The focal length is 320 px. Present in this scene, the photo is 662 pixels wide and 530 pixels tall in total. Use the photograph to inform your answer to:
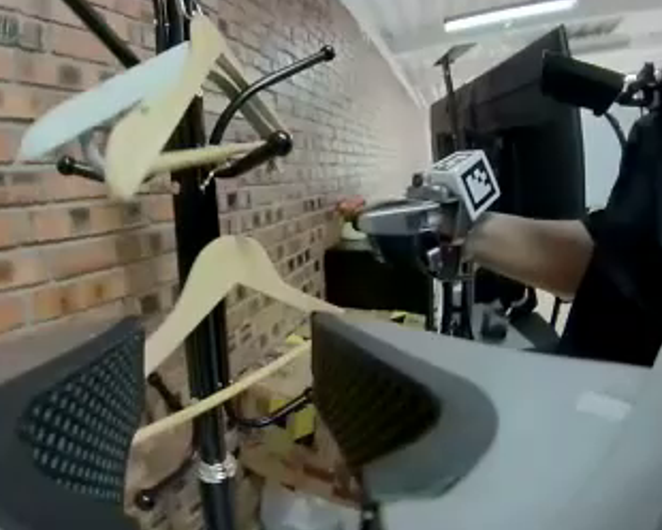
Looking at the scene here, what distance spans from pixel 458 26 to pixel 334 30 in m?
1.553

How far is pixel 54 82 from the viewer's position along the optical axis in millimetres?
307

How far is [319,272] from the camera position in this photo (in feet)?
4.330

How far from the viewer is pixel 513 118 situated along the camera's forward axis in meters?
1.041

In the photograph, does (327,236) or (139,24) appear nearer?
(139,24)

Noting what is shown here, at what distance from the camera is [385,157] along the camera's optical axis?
249.3cm

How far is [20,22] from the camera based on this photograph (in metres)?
0.226

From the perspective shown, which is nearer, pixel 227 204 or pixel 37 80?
pixel 37 80

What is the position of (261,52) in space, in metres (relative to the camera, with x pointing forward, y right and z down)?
(0.839, -0.184, -0.651)

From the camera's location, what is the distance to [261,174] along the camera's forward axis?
0.888 meters

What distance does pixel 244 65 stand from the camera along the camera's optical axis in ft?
2.503

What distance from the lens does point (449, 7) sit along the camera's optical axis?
2.686 m

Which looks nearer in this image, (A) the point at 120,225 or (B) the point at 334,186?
(A) the point at 120,225

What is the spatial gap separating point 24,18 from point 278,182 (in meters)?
0.809

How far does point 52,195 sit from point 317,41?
52.69 inches

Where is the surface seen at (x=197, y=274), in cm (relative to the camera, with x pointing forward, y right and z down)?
(27.0, -11.3, 1.2)

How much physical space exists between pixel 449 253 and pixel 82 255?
0.537 metres

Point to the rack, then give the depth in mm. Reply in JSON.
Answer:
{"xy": [193, 234], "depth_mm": 305}
